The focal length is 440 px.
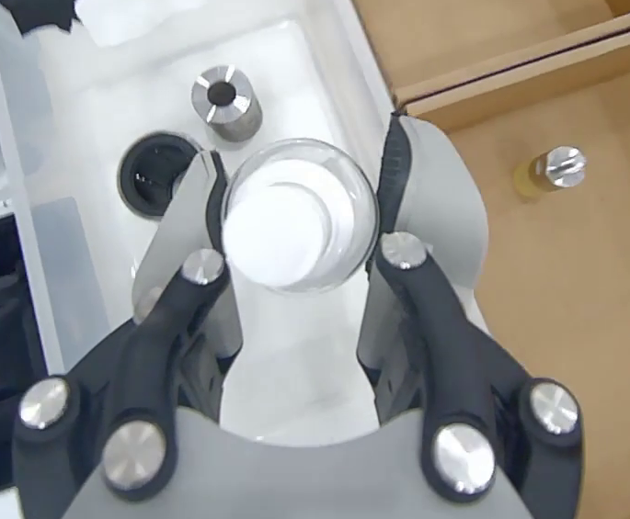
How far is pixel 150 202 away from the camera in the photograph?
0.794ft

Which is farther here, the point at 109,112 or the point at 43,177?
the point at 109,112

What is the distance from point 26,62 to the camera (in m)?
0.238

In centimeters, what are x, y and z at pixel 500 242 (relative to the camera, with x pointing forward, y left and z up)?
(29.7, -12.3, 1.1)

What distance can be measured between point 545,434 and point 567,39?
0.247 m

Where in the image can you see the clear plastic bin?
(8, 92)

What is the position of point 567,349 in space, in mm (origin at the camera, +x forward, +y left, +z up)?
(297, -162, -58)

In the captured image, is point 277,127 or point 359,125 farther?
point 277,127

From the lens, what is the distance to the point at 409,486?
0.206 feet

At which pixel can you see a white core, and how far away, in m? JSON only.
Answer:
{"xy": [294, 229], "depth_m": 0.097}

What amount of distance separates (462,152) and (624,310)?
5.90 inches

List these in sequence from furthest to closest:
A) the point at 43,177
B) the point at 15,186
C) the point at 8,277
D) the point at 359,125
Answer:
the point at 8,277
the point at 359,125
the point at 43,177
the point at 15,186

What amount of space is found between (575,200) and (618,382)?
12.0 centimetres

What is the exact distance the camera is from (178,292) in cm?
8.6

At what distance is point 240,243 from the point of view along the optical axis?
99 mm

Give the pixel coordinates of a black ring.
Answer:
(154, 170)

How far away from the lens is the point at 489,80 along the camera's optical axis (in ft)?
0.761

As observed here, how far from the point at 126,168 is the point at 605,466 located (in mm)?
345

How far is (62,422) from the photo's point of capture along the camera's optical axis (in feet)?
0.238

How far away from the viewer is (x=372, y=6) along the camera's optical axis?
29.4 cm

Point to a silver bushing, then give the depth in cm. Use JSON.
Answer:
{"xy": [225, 104], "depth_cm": 25.6}
